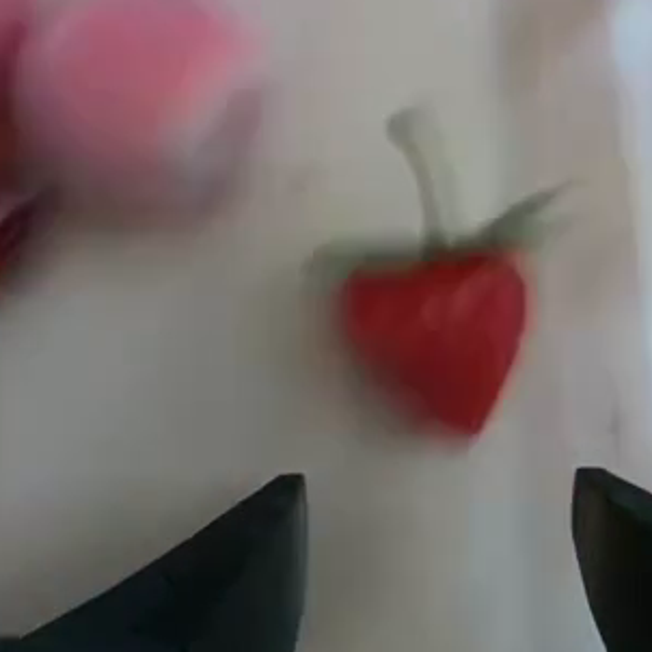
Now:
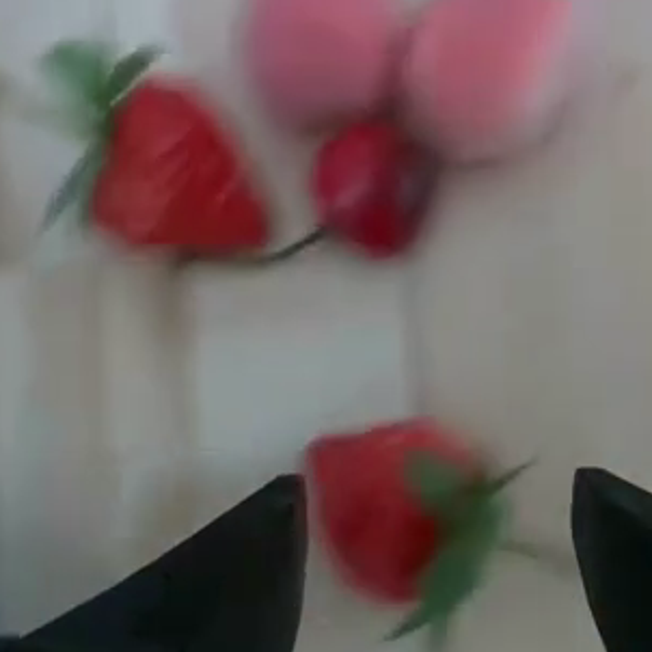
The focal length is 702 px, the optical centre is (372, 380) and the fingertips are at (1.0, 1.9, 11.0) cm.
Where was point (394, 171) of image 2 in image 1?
out of view
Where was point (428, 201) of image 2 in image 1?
[30, 240]
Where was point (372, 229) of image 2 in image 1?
out of view
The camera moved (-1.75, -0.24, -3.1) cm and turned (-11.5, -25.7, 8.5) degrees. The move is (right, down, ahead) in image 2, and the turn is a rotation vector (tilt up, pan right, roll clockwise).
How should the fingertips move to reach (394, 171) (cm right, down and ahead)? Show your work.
Match in image 1: out of view, so can't triangulate
Estimated depth ≈ 13.0 cm
Right of the camera = (x − centre x) × depth / focal length = (394 − 372) × 13.0 / 702 = 0.4 cm
Down from the camera = (y − centre y) × depth / focal length = (171 − 380) × 13.0 / 702 = -3.9 cm
From the fingertips = (right, down, depth) − fingertips = (0.4, -3.9, 13.0) − (1.0, 1.9, 11.0) = (-0.6, -5.8, 2.0) cm
Between the fingers? no
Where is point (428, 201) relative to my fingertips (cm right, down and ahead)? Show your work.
Match in image 1: (30, 240)
Lens distortion: small
Corrected for the turn = (30, 240) rotated by (11.5, 25.7, -8.5) degrees = (335, 136)
Disparity in x = 335 − 428 = -93 px
Pixels from centre = 335 − 372 = -37 px
Depth = (focal length × move right − pixels from centre × move ahead) / disparity = (702 × (-1.75) − (-37) × (-3.1)) / (-93) = (-1228.5 − 114.7) / (-93) = -1343.2 / (-93) = 14.4 cm
Right of the camera = (x − centre x) × depth / focal length = (428 − 372) × 14.4 / 702 = 1.1 cm
Down from the camera = (y − centre y) × depth / focal length = (201 − 380) × 14.4 / 702 = -3.7 cm
From the fingertips = (right, down, depth) − fingertips = (1.1, -3.7, 14.4) − (1.0, 1.9, 11.0) = (0.1, -5.6, 3.4) cm
Between the fingers? no
